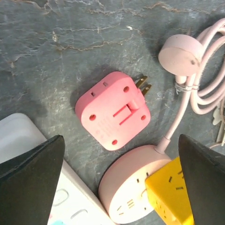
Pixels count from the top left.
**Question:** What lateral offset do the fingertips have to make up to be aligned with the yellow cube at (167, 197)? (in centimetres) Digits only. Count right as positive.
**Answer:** +4.7

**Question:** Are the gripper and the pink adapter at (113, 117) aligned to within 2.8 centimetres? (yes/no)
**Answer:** yes

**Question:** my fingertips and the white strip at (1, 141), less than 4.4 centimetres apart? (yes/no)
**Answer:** no

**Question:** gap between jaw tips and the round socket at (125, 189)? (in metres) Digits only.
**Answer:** 0.091

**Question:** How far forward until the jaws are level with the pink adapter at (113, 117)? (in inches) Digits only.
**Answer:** 1.1

